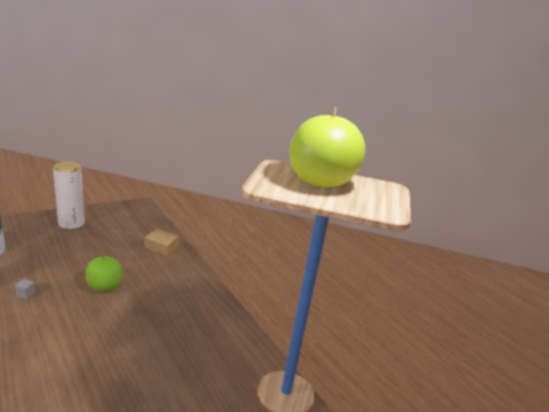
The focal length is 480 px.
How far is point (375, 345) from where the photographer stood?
219.7cm

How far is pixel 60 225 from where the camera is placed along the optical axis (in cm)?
96.7

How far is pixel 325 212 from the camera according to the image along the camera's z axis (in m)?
0.473

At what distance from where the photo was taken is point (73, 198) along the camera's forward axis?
37.11 inches

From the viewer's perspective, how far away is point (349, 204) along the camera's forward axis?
1.606 feet

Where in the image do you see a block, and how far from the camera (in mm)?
[161,242], 928 mm

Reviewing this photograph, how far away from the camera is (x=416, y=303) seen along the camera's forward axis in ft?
8.392

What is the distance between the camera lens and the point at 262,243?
2912 millimetres

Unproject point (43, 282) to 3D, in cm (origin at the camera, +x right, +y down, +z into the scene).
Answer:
(-40.0, 13.2, 79.6)

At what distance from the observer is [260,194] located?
19.07 inches

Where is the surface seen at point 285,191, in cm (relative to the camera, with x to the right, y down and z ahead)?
(1.1, -1.4, 49.9)

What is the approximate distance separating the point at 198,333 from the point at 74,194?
41.4 centimetres

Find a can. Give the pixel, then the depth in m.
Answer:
[69, 195], 0.936 m
